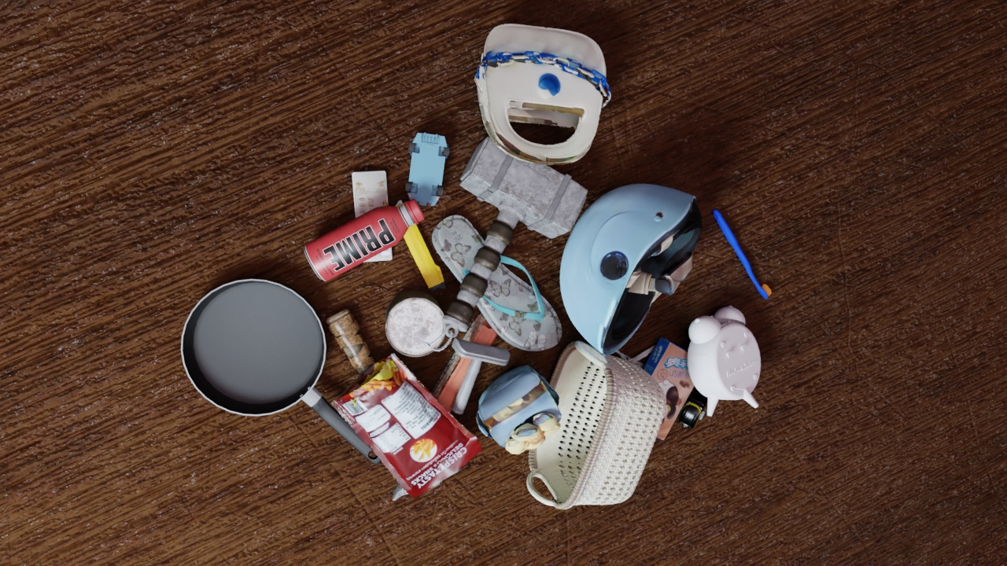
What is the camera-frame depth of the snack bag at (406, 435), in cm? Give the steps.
Opposite edges: (362, 377), (453, 474)
Actual span across the view ~ 19.9 cm
Apparent span = sqrt((453 - 362)**2 + (474 - 377)**2) = 133 px
Focal length ~ 720 px
Distance from the camera = focal length * actual span / apparent span = 720 * 19.9 / 133 = 107.7 cm
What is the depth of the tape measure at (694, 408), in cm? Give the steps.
Opposite edges: (702, 395), (684, 427)
Actual span across the view ~ 6.2 cm
Apparent span = sqrt((702 - 684)**2 + (427 - 395)**2) = 37 px
Distance from the camera = focal length * actual span / apparent span = 720 * 6.2 / 37 = 120.6 cm
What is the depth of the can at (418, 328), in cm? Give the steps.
Opposite edges: (414, 290), (414, 357)
Actual span across the view ~ 10.2 cm
Apparent span = 357 - 290 = 67 px
Distance from the camera = focal length * actual span / apparent span = 720 * 10.2 / 67 = 109.6 cm
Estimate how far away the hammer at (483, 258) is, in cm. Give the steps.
Opposite edges: (488, 138), (451, 337)
Actual span across the view ~ 29.7 cm
Apparent span = sqrt((488 - 451)**2 + (337 - 138)**2) = 202 px
Distance from the camera = focal length * actual span / apparent span = 720 * 29.7 / 202 = 105.9 cm
